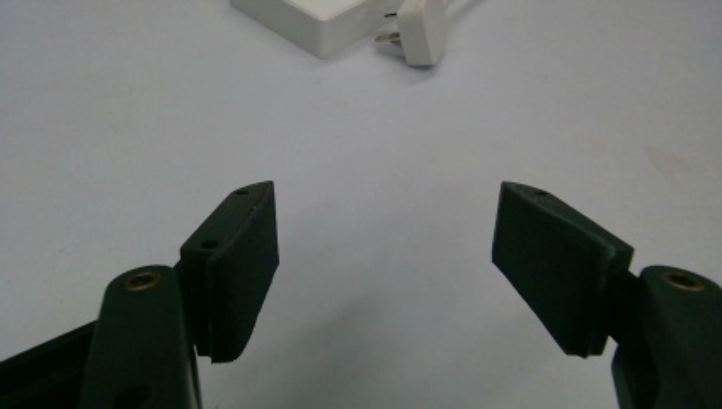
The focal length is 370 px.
Relative to the camera, the spot at pixel (x=218, y=36) sits at a depth of 224 mm.
Relative to the camera, the spot at pixel (x=353, y=225) sits at a depth of 156 mm.
Relative to the camera, the spot at pixel (x=598, y=380) sits at a depth of 128 mm.
Relative to the camera, the spot at pixel (x=441, y=121) sits at a depth of 198 mm.
Relative to the camera, the spot at pixel (x=51, y=23) sits at a depth of 217 mm.
Relative to the camera, the spot at pixel (x=373, y=118) sits at a depth of 195 mm.
